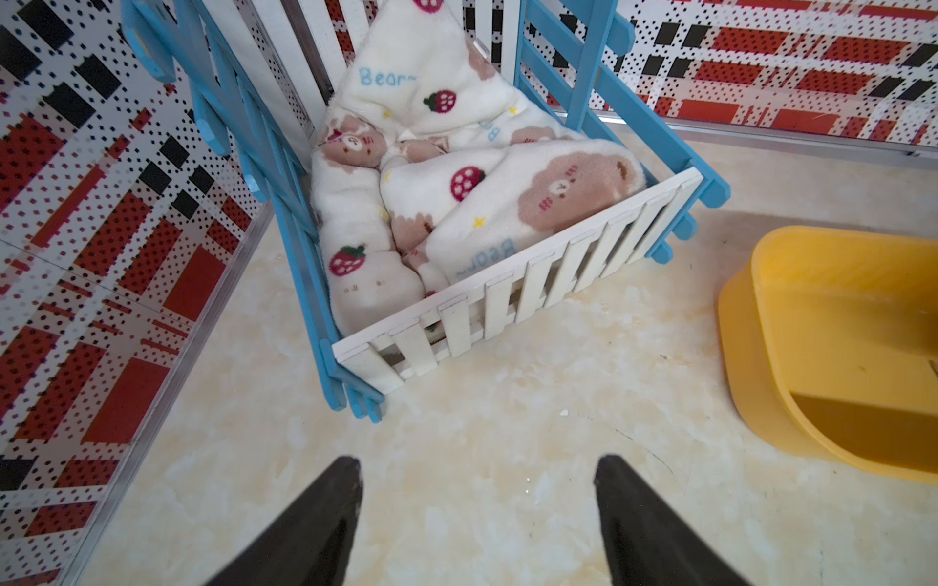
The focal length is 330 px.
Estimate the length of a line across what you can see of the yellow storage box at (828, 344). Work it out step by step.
Physical span ≈ 16.2 cm
Edges: (828, 229), (828, 458)
Span in the image = 458 - 229 = 229 px
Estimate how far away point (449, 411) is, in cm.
26.9
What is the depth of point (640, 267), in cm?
31.9
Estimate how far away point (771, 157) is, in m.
0.375
